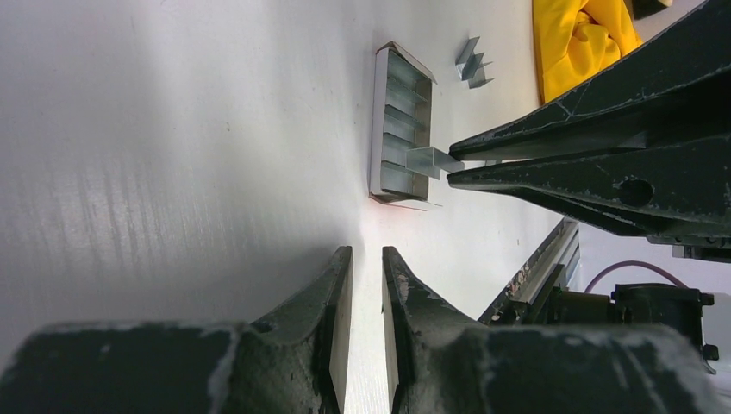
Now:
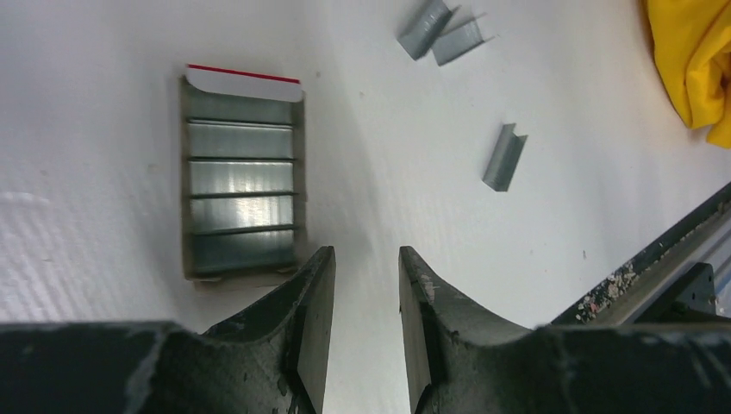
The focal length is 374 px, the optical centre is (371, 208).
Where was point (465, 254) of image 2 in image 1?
[474, 223]
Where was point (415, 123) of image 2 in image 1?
[460, 123]
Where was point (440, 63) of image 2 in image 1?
[470, 87]
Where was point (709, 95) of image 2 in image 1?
hidden
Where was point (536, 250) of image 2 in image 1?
[500, 231]
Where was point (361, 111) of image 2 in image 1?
[441, 105]
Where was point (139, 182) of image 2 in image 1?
[353, 114]
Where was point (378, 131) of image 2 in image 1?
[446, 122]
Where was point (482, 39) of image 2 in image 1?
[485, 78]
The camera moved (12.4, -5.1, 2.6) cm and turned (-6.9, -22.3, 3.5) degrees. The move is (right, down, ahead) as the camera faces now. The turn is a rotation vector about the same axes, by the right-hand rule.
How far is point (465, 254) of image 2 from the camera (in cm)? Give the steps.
Same point in image 1: (474, 223)
Lens distortion: small
Without the rotation = (474, 223) rotated by (6.9, 22.3, -3.5) degrees = (660, 163)
Shift in x = 660 - 465 = 195 px
Pixels from centre = 660 - 371 = 289 px
Depth = (focal length · move right - pixels from centre · move ahead) / shift = (374 · 12.4 - 289 · 2.6) / 195 = (4637.6 - 751.4) / 195 = 3886.2 / 195 = 19.9 cm
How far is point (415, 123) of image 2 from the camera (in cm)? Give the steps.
Same point in image 1: (460, 123)
Lens distortion: small
Without the rotation = (460, 123) rotated by (6.9, 22.3, -3.5) degrees = (639, 39)
Shift in x = 639 - 415 = 224 px
Pixels from centre = 639 - 371 = 268 px
Depth = (focal length · move right - pixels from centre · move ahead) / shift = (374 · 12.4 - 268 · 2.6) / 224 = (4637.6 - 696.8) / 224 = 3940.8 / 224 = 17.6 cm
